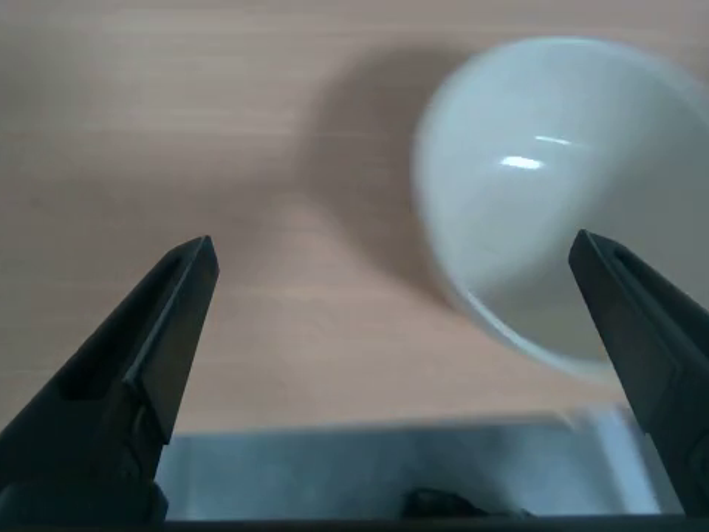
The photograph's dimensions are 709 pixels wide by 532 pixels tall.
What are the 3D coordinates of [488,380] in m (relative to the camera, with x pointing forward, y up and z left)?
(0.250, -0.060, -0.070)

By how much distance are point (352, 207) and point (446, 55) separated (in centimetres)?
11.1

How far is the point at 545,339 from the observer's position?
222 mm

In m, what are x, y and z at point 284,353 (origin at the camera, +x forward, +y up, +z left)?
(0.246, -0.045, 0.036)

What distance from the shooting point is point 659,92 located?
8.70 inches

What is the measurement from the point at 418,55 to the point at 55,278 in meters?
0.233

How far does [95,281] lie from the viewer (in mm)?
243

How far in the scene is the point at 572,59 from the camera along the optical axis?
216 mm

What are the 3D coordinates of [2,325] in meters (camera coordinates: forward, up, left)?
(0.236, -0.030, 0.173)

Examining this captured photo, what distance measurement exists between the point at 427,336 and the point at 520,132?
0.386ft

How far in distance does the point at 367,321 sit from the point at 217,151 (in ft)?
0.401

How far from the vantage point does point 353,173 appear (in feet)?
0.882

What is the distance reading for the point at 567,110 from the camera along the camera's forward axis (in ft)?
0.790

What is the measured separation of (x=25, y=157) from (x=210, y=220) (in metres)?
0.101

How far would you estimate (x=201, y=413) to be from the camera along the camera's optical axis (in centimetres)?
23.7

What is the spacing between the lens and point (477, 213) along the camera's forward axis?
0.258 metres

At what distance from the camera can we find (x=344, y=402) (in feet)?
0.804

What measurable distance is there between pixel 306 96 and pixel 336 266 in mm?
99
